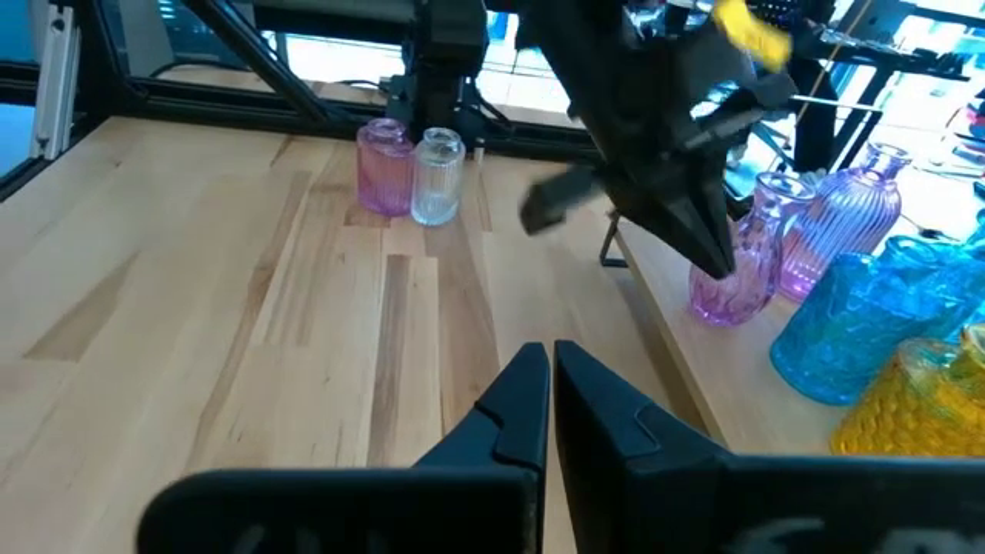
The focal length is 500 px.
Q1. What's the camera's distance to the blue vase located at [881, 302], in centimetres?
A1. 29.9

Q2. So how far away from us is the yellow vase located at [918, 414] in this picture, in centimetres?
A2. 25.3

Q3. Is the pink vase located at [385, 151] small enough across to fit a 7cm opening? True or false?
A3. True

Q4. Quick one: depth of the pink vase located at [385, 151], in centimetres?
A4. 46.3

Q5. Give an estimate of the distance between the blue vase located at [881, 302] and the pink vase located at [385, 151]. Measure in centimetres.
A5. 39.7

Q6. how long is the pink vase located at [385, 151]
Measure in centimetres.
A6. 9.0

